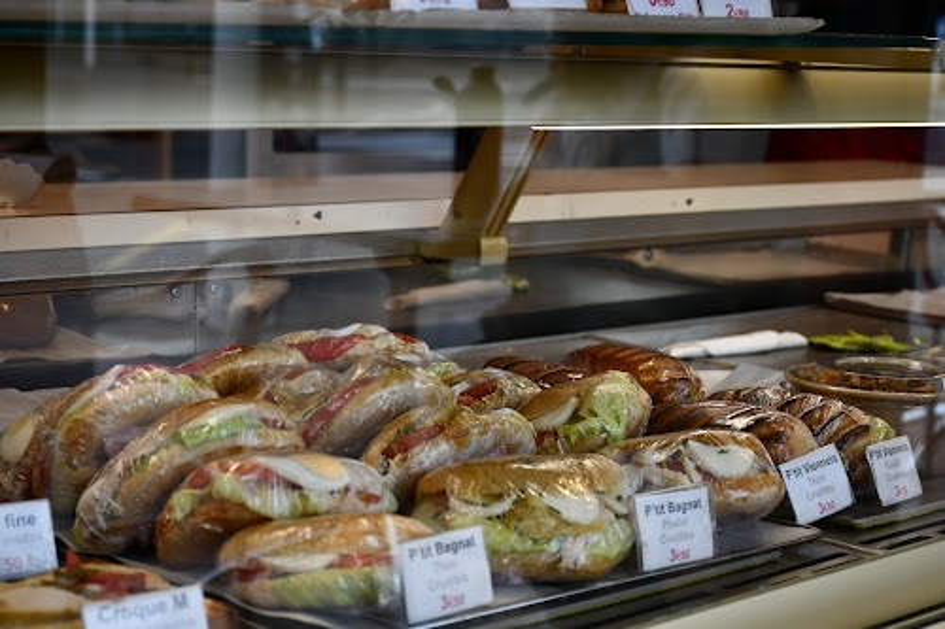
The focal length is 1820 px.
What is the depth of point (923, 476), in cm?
149.6
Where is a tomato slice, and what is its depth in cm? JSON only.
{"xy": [327, 346], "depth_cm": 141.6}
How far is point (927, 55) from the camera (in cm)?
148.1
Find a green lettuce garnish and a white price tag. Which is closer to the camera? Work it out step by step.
Green lettuce garnish: pixel (859, 342), depth ~ 197.1 cm
White price tag: pixel (445, 575), depth ~ 111.1 cm
Comparison: 111.1 < 197.1
Closer to the camera: white price tag
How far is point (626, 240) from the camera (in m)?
2.038
